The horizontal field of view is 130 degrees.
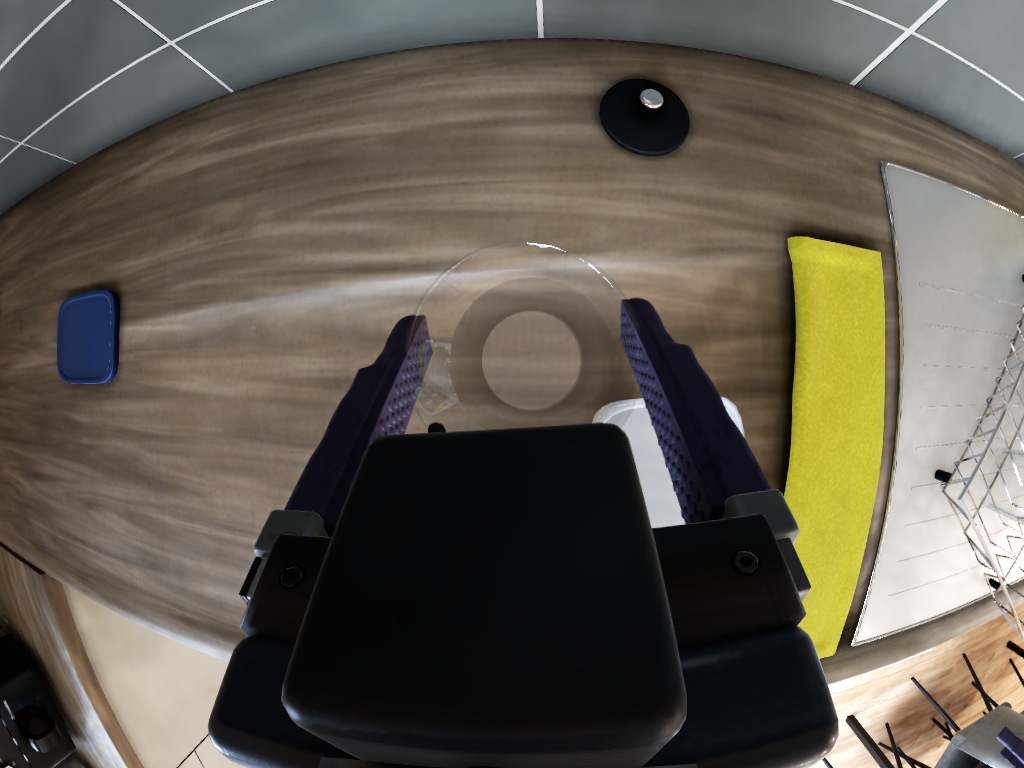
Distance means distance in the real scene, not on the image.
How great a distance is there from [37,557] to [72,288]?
0.46 metres

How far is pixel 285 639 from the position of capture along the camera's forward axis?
2.00 inches

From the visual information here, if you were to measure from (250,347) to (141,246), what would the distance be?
0.655 feet

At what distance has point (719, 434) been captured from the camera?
0.09 meters

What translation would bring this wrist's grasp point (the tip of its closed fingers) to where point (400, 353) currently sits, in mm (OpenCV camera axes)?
(-40, 12, -27)

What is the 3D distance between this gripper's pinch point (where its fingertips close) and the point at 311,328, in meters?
0.23

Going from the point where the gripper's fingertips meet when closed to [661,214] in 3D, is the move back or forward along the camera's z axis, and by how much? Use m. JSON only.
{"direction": "forward", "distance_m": 0.136}

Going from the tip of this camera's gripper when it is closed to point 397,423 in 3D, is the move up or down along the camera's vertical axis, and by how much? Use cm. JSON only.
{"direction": "down", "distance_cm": 3.3}

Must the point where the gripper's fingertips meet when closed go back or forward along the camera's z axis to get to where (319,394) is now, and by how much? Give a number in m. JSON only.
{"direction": "forward", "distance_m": 0.162}

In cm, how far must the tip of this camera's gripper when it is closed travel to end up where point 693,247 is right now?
20.2

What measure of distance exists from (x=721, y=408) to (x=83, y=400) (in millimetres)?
610

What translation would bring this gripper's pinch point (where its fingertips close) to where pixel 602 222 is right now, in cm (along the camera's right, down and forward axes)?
(6.1, -9.5, 14.0)

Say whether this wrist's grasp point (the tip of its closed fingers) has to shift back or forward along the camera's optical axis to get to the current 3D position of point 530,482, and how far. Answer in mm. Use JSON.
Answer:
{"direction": "back", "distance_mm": 124}

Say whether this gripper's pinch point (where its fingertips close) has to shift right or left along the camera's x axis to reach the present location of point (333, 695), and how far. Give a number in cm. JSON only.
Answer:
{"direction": "left", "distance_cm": 1.8}

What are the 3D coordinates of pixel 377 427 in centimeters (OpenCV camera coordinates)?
(-3.4, 1.1, 11.1)

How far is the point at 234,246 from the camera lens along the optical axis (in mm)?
330

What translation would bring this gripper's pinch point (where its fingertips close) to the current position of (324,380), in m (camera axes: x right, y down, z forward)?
(-0.150, 0.019, 0.161)

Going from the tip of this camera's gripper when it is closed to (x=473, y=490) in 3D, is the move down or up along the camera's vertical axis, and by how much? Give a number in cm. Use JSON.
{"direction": "down", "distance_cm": 3.2}

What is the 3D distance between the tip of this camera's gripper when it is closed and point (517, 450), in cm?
12.3

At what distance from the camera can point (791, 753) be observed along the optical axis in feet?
0.10
